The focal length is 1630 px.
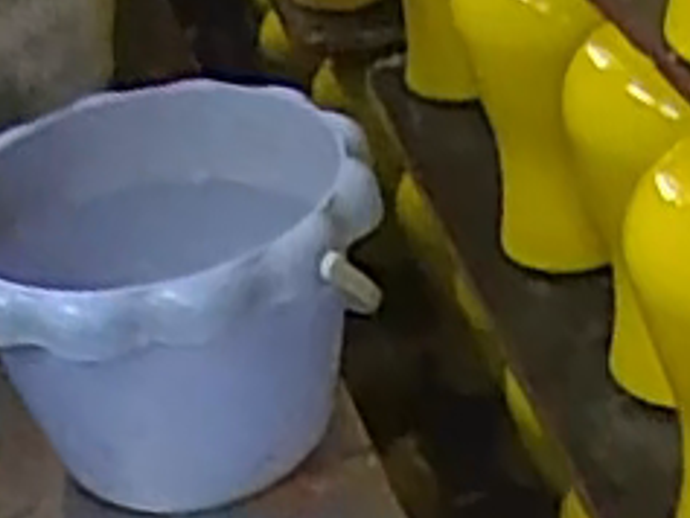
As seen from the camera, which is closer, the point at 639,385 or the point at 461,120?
the point at 639,385

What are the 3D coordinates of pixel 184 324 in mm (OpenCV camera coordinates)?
(-51, 21, 520)

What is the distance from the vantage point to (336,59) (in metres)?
1.249

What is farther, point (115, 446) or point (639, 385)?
point (639, 385)

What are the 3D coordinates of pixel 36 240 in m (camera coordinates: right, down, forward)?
(-0.119, -0.007, 0.625)

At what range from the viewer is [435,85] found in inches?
44.05

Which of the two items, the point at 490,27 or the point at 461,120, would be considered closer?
the point at 490,27

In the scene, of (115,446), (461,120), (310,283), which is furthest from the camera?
(461,120)

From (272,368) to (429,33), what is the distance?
0.565 m

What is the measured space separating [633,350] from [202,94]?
21.6 cm

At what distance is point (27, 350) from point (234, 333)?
68 mm

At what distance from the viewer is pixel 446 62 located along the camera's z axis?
3.492 feet

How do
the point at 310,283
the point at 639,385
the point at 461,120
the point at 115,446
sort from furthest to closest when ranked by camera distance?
the point at 461,120
the point at 639,385
the point at 115,446
the point at 310,283

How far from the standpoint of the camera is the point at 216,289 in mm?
517

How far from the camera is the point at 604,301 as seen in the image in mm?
824

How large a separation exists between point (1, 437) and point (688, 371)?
263 millimetres

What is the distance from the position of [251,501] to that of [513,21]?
27.7 cm

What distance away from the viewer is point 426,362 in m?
1.213

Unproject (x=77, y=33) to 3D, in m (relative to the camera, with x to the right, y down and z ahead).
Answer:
(-0.127, -0.107, 0.768)

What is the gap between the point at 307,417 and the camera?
58.6 centimetres

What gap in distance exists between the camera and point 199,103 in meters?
0.634

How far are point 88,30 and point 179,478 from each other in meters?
0.263

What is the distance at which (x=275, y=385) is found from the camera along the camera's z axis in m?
0.565
